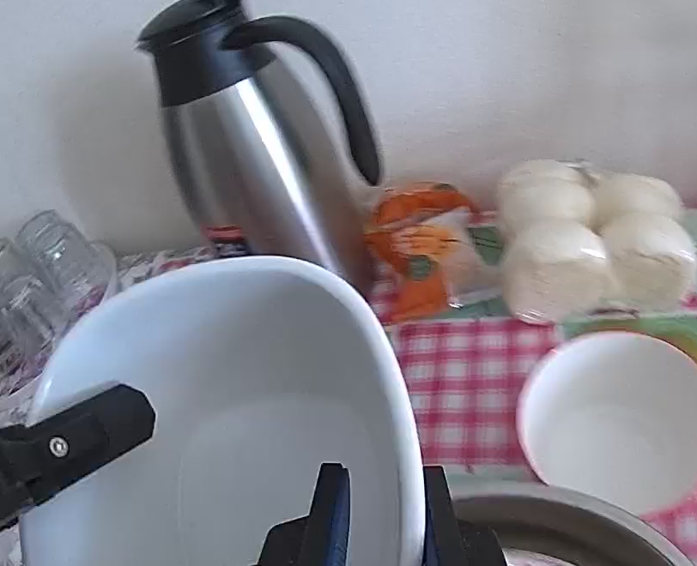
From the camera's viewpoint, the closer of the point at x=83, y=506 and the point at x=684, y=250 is the point at x=83, y=506.
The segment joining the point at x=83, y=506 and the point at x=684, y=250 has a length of 36.0 centimetres.
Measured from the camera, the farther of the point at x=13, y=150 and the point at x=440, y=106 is the point at x=13, y=150.
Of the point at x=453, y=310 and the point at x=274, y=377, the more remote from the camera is the point at x=453, y=310.
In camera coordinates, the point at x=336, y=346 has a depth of 12.9 centimetres.
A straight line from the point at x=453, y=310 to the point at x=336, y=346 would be 29.0 centimetres long.
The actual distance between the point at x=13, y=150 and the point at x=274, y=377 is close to 63.2 centimetres.
